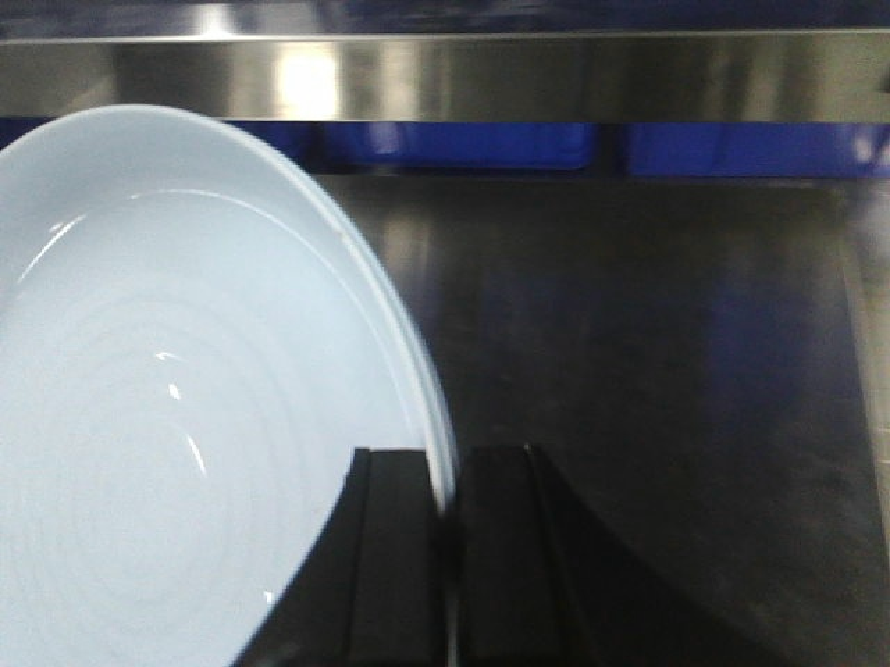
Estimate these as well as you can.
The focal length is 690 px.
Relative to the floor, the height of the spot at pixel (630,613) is 24 cm.
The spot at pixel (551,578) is 23 cm above the floor.
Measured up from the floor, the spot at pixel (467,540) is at 23 cm.
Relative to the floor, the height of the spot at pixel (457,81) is 8 cm.
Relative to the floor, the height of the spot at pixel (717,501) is 0 cm.
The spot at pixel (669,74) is 8 cm above the floor.
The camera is 32 cm above the floor.
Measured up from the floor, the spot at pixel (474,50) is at 10 cm.
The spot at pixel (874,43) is 10 cm above the floor.
